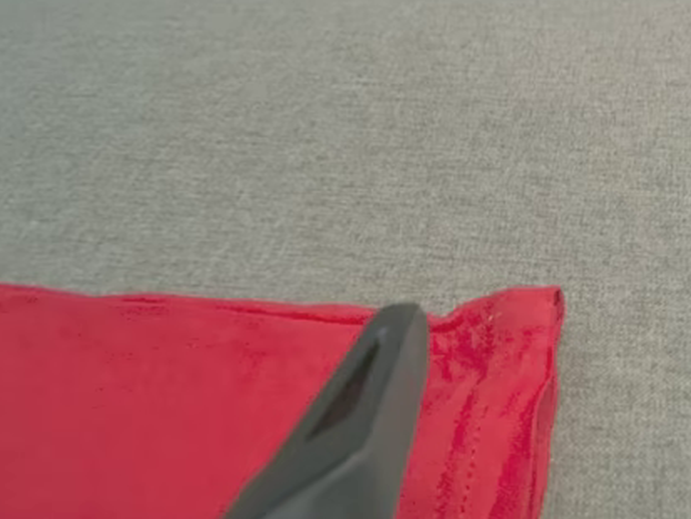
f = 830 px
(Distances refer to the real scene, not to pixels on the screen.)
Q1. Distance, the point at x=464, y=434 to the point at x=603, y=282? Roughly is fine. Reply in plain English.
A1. The point at x=464, y=434 and the point at x=603, y=282 sit about 0.06 m from each other.

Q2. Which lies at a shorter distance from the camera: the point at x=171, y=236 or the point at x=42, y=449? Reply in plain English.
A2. Of the point at x=171, y=236 and the point at x=42, y=449, the shallower in depth is the point at x=42, y=449.

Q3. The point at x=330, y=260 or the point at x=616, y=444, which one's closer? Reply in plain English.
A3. Between the point at x=616, y=444 and the point at x=330, y=260, the one closer to the camera is the point at x=616, y=444.

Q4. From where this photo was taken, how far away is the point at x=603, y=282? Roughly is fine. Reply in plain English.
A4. The point at x=603, y=282 sits 0.19 m from the camera.

